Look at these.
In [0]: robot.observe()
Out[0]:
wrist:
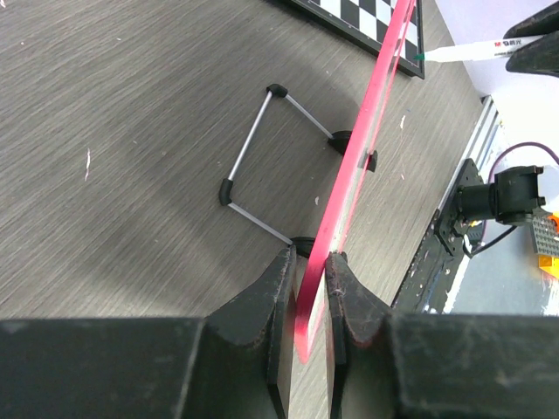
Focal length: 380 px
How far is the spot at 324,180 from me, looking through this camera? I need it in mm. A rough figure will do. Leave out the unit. 460
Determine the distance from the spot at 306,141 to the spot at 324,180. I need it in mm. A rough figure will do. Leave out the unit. 52
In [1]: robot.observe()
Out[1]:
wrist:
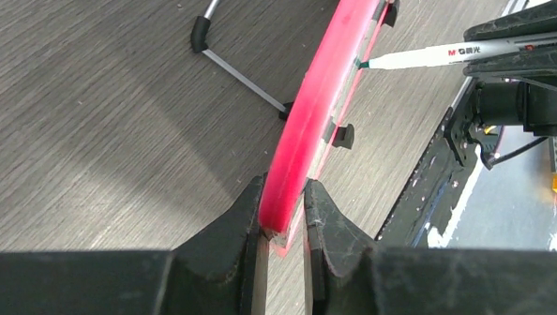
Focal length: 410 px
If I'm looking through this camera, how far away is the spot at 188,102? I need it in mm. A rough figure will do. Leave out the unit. 289
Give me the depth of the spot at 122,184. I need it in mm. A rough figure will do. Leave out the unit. 262
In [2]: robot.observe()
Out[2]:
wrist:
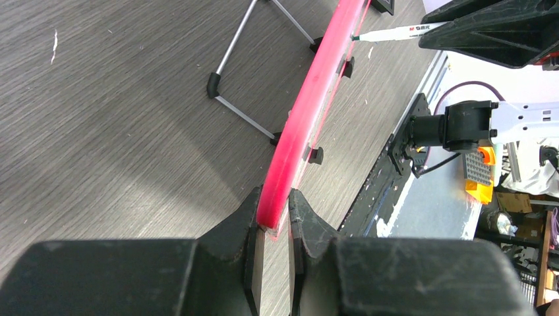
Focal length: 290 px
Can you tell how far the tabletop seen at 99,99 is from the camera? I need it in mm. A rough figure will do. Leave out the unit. 226
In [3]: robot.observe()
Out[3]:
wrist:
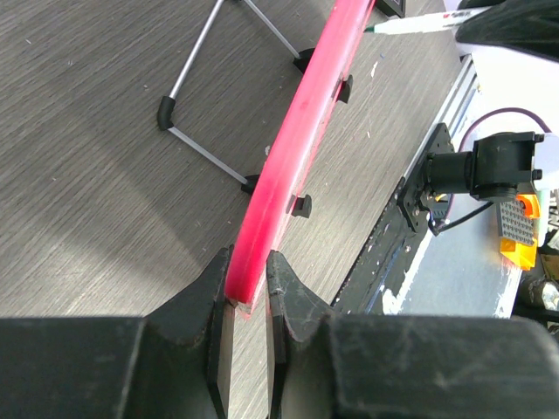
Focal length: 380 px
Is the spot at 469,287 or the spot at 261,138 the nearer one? spot at 261,138
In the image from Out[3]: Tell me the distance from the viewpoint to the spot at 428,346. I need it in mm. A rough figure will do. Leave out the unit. 33
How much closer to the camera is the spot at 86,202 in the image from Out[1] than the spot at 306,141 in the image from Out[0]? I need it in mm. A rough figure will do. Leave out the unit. 201
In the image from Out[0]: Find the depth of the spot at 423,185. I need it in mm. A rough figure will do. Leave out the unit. 595
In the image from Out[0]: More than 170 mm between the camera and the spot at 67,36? yes
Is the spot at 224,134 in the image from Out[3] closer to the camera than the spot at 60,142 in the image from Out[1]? no
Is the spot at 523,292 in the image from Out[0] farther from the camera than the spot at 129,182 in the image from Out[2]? yes
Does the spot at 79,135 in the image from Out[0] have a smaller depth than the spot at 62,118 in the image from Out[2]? no
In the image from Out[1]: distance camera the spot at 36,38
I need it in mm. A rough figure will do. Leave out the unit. 226
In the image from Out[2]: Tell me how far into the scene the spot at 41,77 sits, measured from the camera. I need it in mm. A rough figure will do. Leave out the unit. 202
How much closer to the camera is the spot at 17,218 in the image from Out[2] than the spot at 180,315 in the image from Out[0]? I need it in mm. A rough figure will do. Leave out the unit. 144
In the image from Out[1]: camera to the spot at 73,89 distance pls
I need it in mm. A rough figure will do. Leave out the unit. 240
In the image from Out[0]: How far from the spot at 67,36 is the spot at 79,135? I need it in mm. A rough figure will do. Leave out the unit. 79
